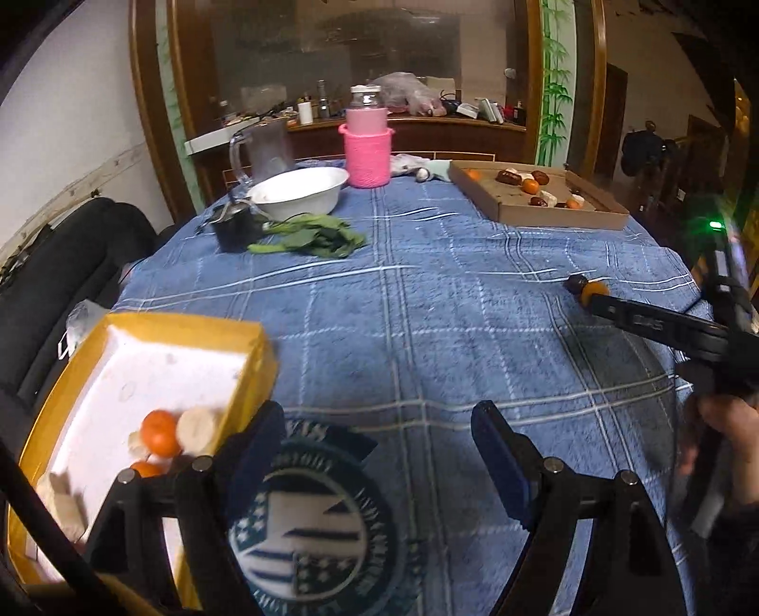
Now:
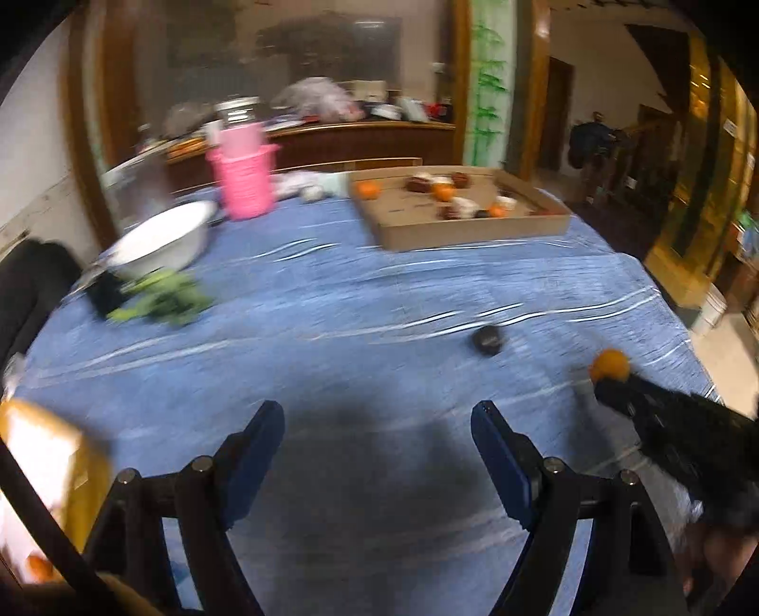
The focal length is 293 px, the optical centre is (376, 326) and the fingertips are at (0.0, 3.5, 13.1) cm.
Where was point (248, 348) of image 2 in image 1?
[414, 274]
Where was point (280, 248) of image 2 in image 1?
[411, 212]
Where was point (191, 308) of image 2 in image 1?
[347, 244]
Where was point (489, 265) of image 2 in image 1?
[574, 241]
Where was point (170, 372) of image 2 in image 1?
[341, 287]
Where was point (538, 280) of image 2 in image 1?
[607, 257]
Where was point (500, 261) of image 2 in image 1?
[582, 239]
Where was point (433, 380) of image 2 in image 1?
[549, 306]
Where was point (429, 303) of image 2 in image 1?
[537, 261]
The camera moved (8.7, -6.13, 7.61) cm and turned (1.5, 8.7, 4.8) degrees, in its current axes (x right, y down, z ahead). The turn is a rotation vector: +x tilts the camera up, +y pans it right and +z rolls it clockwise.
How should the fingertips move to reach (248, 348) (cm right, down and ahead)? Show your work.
Match in image 1: (414, 274)
Lens distortion: too large to triangulate
Depth by eye ≈ 21.0 cm
Right of the camera ≈ -9.9 cm
Down from the camera ≈ 1.7 cm
From the fingertips = (right, down, depth) - fingertips = (-9.9, 1.7, 21.0) - (0.0, 3.5, 13.1) = (-9.9, -1.8, 7.9) cm
Between the fingers? no
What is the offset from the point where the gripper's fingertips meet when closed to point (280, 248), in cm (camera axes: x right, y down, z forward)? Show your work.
Match in image 1: (411, 212)
Lens distortion: too large to triangulate
Depth by eye ≈ 31.8 cm
Right of the camera ≈ -11.2 cm
Down from the camera ≈ -9.1 cm
From the fingertips = (right, down, depth) - fingertips = (-11.2, -9.1, 31.8) - (0.0, 3.5, 13.1) = (-11.2, -12.6, 18.7) cm
Between the fingers? no
